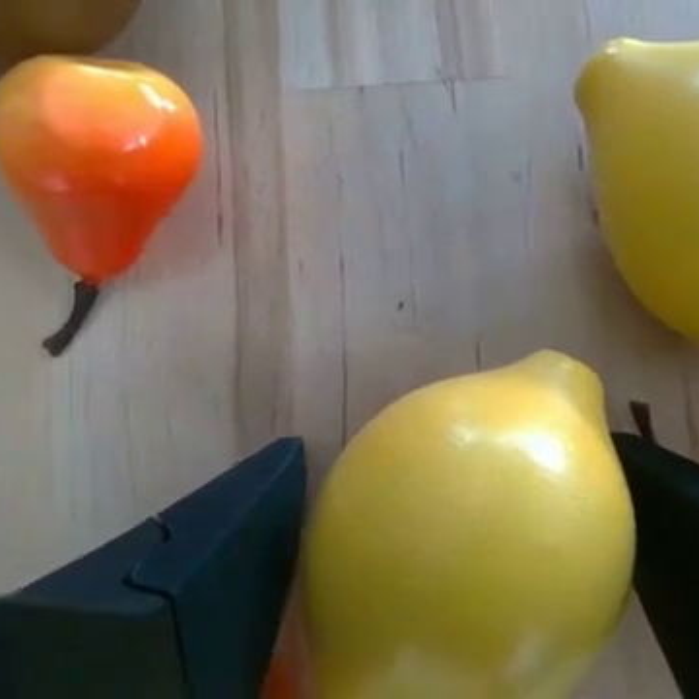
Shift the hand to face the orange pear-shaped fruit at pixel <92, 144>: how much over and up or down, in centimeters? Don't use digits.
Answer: left five centimetres / up five centimetres
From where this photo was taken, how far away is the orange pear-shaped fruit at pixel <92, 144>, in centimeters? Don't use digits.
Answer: nine centimetres
